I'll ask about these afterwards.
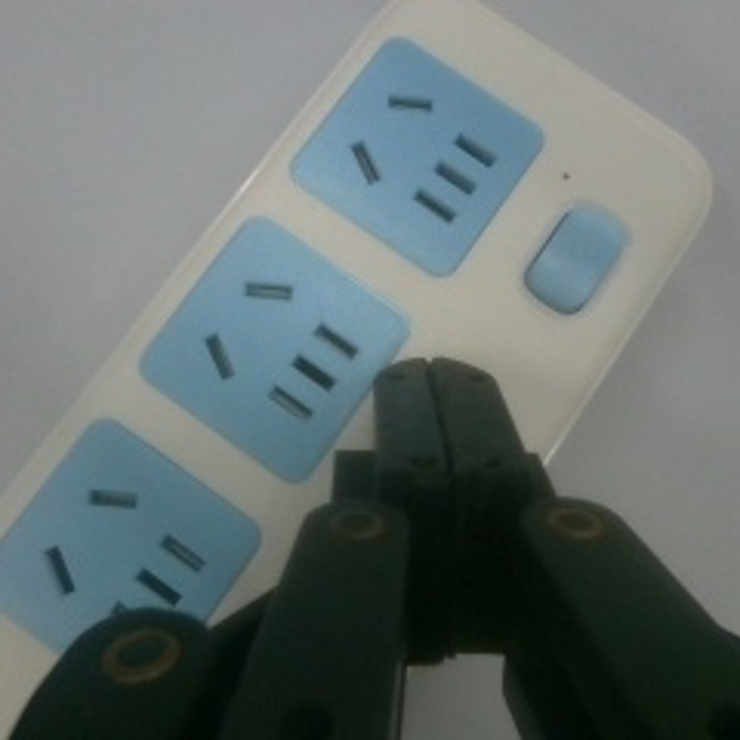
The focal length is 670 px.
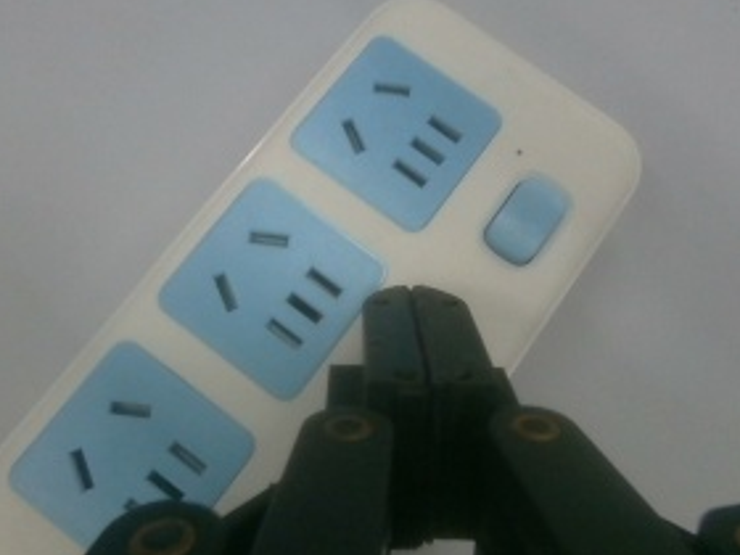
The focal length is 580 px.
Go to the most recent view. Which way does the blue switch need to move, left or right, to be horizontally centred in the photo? left
